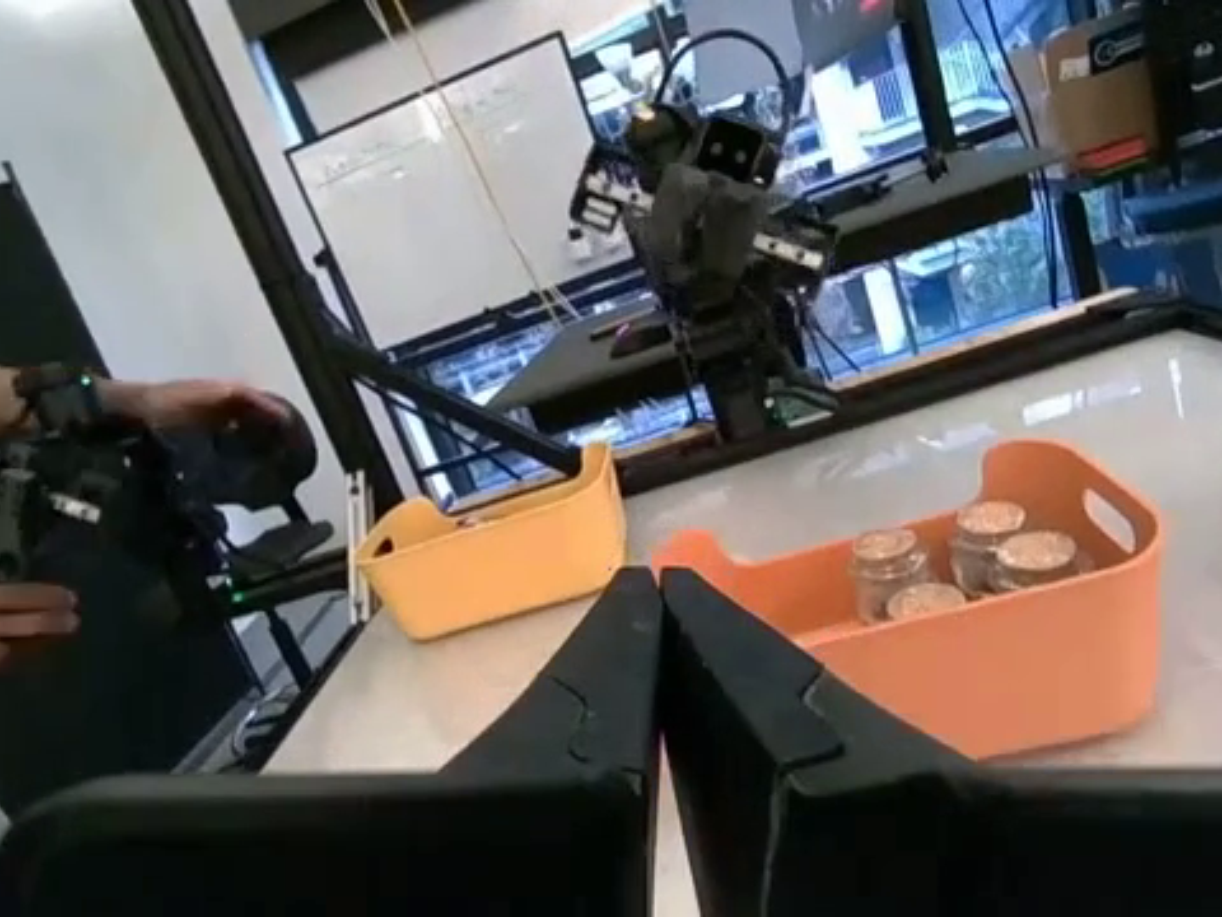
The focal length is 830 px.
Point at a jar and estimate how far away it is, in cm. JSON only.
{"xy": [889, 556], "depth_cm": 38.2}
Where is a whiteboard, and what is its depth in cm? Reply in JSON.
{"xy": [413, 238], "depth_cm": 319.9}
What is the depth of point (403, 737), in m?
0.515
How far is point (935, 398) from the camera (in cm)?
73.2
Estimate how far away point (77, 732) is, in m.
2.139
